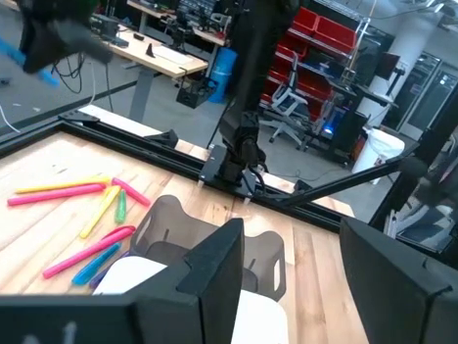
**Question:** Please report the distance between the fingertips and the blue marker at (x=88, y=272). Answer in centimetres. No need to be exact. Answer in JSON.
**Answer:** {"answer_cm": 38}

